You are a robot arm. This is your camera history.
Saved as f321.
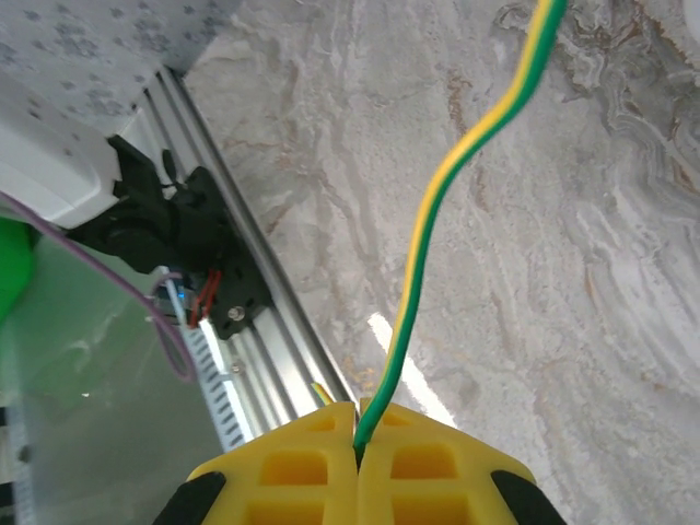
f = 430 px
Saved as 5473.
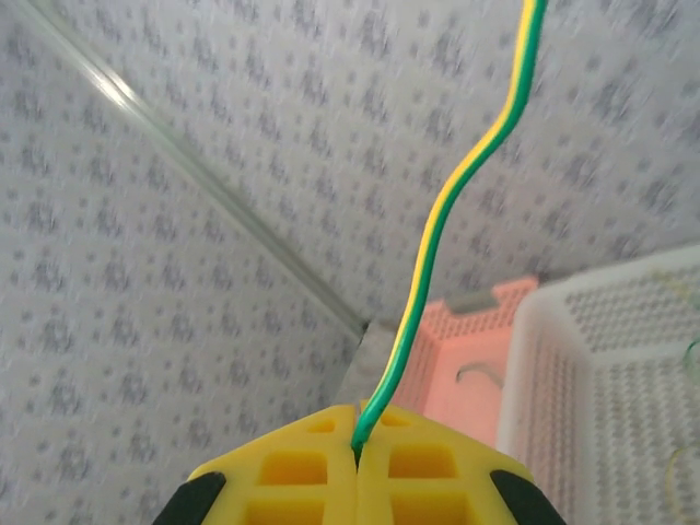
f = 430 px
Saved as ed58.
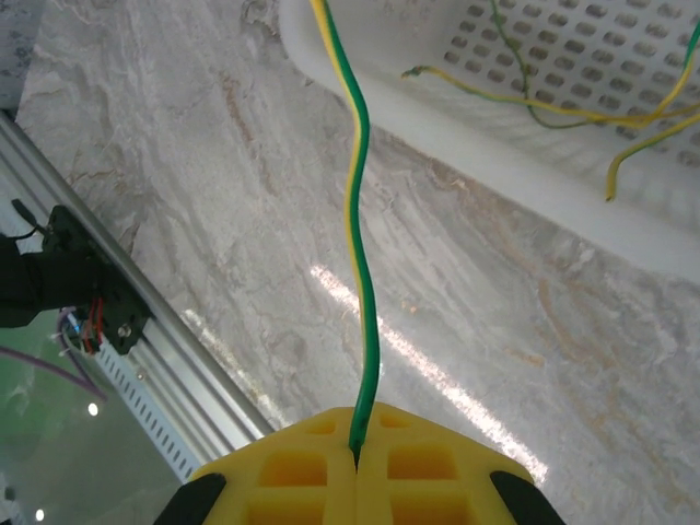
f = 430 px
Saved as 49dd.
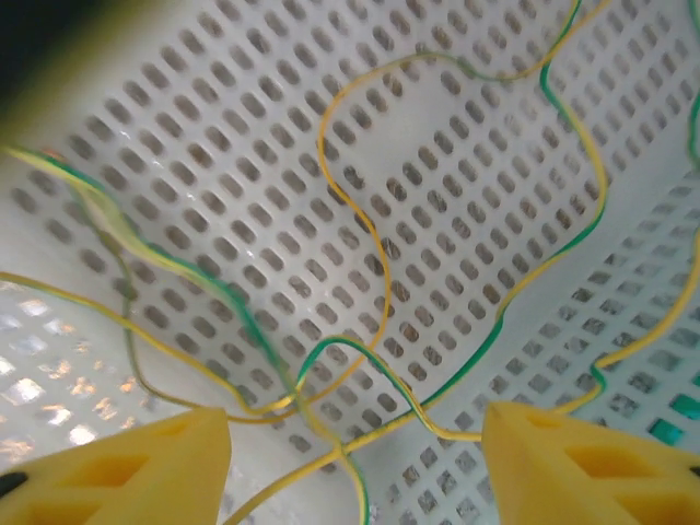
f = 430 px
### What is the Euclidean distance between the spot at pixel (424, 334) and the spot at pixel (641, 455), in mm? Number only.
121

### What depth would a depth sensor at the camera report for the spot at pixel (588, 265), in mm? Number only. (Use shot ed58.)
243

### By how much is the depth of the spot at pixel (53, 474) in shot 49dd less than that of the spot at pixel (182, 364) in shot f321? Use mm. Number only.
381

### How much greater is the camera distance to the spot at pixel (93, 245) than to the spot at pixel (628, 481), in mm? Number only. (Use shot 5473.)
264

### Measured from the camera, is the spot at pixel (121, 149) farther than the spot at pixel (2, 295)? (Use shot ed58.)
Yes.

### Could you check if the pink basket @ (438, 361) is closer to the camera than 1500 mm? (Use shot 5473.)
Yes.

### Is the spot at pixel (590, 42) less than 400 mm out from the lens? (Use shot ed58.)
Yes.

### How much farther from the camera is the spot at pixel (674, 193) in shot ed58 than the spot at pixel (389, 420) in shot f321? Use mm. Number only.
138

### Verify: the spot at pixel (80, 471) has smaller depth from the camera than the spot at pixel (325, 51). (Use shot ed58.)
No.

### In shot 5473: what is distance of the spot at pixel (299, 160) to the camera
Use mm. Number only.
674

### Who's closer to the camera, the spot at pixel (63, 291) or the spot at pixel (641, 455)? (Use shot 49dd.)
spot at pixel (641, 455)

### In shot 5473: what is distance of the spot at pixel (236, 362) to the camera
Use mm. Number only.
761

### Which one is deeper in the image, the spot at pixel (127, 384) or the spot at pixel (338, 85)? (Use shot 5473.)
spot at pixel (127, 384)

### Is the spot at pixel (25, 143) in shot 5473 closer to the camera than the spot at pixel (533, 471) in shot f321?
No.

